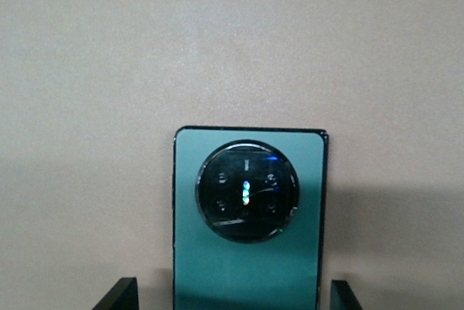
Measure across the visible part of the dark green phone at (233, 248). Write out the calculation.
Physical size ≈ 7.0 cm
Edges: (173, 247), (322, 251)
Size in pixels = √((322 - 173)² + (251 - 247)²) = 149 px
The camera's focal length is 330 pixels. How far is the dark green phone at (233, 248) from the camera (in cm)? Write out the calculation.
Depth = focal length × physical size / size in pixels = 330 × 7.0 / 149 = 15.5 cm
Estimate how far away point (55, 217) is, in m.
0.172
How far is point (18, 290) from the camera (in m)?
0.176
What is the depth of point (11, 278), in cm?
17.6
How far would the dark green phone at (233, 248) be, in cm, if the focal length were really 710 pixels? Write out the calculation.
Depth = focal length × physical size / size in pixels = 710 × 7.0 / 149 = 33.4 cm
